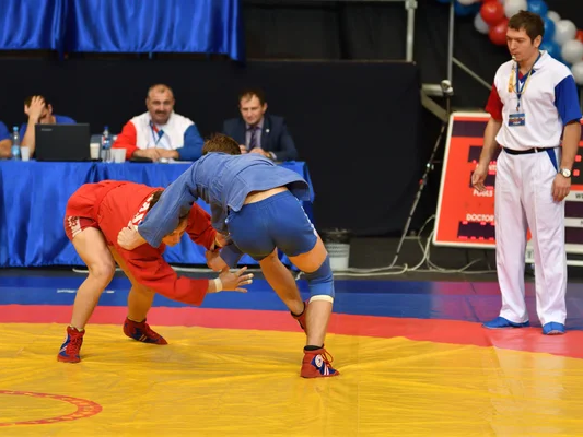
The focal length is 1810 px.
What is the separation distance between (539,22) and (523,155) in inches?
26.8

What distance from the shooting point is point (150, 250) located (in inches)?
295

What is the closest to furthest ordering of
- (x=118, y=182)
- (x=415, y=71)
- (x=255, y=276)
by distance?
(x=118, y=182)
(x=255, y=276)
(x=415, y=71)

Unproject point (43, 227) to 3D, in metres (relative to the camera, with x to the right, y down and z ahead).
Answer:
(-1.74, 0.07, 12.63)

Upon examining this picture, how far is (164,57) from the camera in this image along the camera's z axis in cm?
1586

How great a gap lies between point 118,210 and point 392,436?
223 cm

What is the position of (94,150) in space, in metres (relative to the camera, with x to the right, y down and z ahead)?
(-1.40, -0.49, 12.86)

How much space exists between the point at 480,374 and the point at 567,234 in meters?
5.21

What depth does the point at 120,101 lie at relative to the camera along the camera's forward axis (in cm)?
1567

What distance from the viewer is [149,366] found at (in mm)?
7701

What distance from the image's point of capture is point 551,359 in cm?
803

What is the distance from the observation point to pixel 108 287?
37.3ft

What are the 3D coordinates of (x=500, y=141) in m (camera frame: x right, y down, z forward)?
(1.09, -0.40, 9.41)

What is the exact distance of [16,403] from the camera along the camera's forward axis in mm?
6581

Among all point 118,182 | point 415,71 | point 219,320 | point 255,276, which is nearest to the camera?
point 118,182

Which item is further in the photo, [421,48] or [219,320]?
[421,48]

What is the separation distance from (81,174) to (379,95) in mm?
3857

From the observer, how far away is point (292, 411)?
6.43 meters

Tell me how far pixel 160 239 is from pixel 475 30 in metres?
9.31

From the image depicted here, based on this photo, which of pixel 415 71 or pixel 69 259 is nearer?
pixel 69 259

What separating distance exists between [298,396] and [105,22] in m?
8.65

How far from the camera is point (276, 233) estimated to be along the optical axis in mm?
7125

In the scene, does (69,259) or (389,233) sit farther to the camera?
(389,233)
